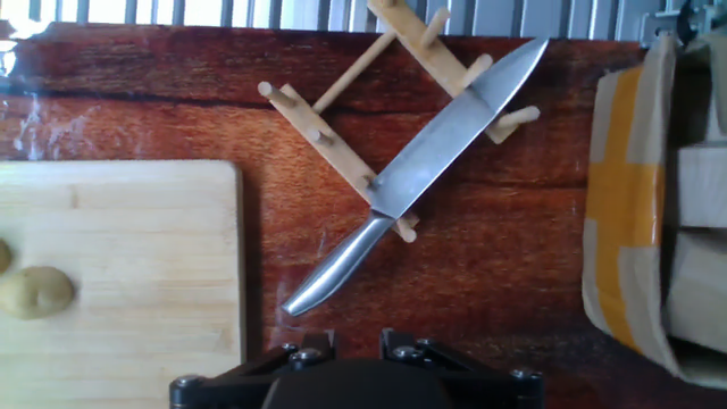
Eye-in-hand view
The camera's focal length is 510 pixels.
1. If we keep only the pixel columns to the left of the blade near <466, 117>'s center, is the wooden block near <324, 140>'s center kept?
Yes.
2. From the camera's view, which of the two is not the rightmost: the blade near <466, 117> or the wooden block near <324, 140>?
The wooden block.
